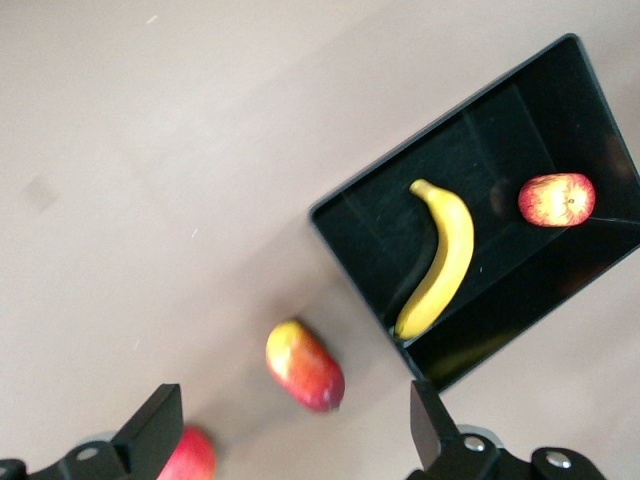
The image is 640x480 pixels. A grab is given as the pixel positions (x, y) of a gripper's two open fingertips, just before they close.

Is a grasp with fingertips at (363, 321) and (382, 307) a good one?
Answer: Yes

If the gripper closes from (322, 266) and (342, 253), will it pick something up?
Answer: No

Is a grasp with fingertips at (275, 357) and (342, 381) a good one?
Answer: No

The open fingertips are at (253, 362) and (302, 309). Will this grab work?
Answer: No

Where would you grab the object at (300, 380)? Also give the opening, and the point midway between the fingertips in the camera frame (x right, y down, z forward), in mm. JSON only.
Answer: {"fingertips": [[281, 390], [331, 342]], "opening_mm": 82, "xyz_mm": [-20, 145, 459]}

